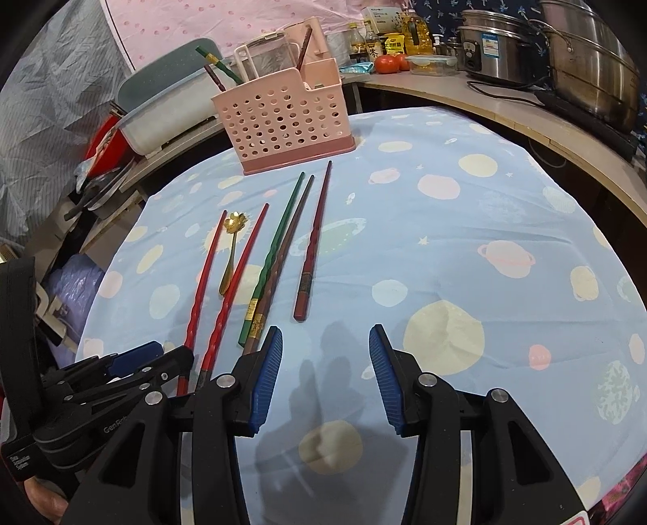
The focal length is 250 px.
How far is point [400, 474] from where the picture was taken (centimeters)?

approximately 9.6 centimetres

is point [174, 307] closer than 43 centimetres to the camera
Reply YES or NO.

YES

If you stretched a string from point [345, 475] straight to point [311, 280], how long would it be (centimeters)?

approximately 14.2 centimetres

From the camera, how far is point [311, 280] (centimeters)?

approximately 19.7 centimetres

whether point [153, 192] is farther from the viewer than point [280, 82]
Reply YES or NO.

YES

